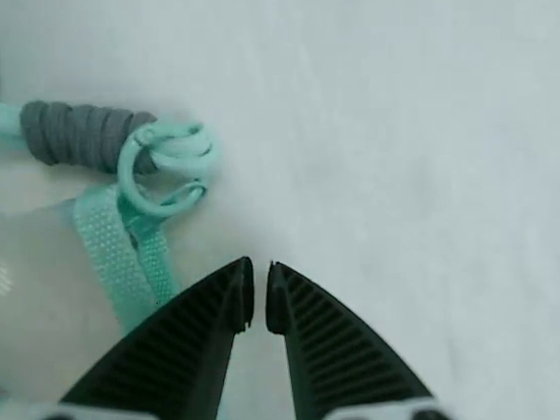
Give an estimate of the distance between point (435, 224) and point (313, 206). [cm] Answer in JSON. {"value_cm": 4.2}
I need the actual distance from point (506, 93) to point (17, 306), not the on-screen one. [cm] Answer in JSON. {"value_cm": 17.1}
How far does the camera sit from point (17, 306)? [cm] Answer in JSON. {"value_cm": 14.8}
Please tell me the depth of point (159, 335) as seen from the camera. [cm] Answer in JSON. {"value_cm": 10.0}
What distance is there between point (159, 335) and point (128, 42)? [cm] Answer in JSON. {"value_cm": 10.2}
